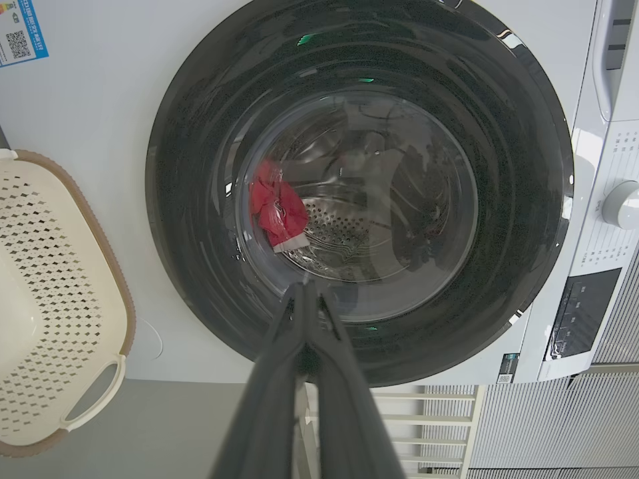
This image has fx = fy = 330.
Q1. Who's farther from the camera here, the spot at pixel (x=474, y=66) or the spot at pixel (x=52, y=411)?
A1. spot at pixel (x=52, y=411)

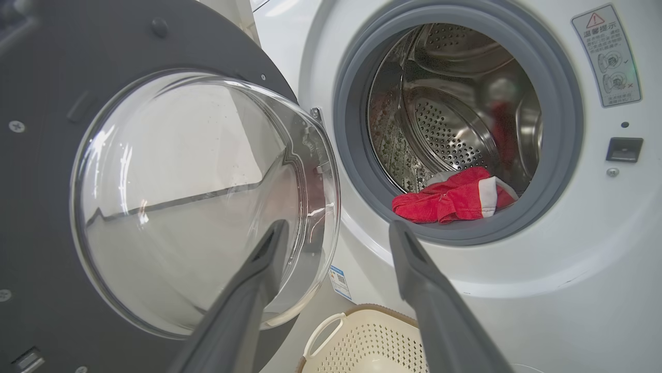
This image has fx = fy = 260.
Q2. Who's farther from the camera here, the spot at pixel (x=160, y=87) or the spot at pixel (x=546, y=317)?
A2. spot at pixel (x=546, y=317)

